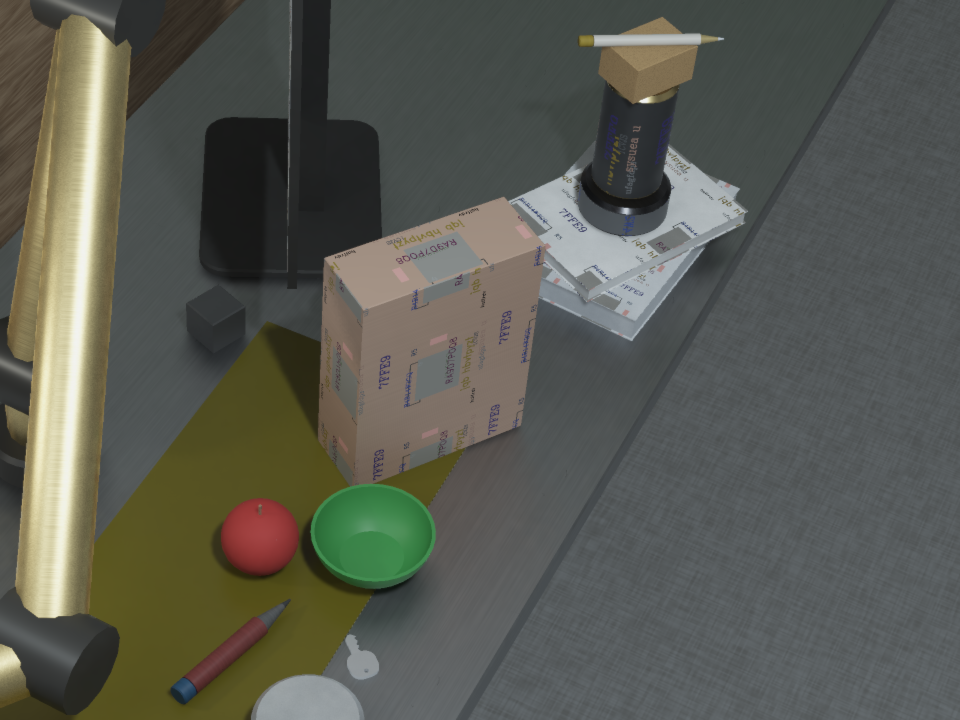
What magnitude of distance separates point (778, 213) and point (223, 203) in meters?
1.349

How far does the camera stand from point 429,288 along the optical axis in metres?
1.639

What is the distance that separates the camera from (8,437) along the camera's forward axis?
68.43 inches

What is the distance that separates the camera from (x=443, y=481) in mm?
1786

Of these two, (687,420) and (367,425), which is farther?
(687,420)

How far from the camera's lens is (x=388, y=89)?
84.41 inches

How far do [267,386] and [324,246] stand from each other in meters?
0.179

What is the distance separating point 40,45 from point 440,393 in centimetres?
73.6

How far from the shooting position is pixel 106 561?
5.576ft

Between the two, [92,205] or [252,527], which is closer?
[92,205]

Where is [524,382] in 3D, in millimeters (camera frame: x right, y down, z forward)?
(38, 19, 1795)

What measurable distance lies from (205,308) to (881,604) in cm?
114.7

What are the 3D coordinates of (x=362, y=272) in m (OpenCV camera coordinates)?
(-0.092, -0.068, 1.642)

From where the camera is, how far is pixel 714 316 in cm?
298.6

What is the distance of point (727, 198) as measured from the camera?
200.4 centimetres

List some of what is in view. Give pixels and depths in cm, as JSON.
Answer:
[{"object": "monitor", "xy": [261, 174], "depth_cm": 202.5}, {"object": "key", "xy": [360, 660], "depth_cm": 165.0}]

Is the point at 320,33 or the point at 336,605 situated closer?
the point at 336,605

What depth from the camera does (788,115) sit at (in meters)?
2.166
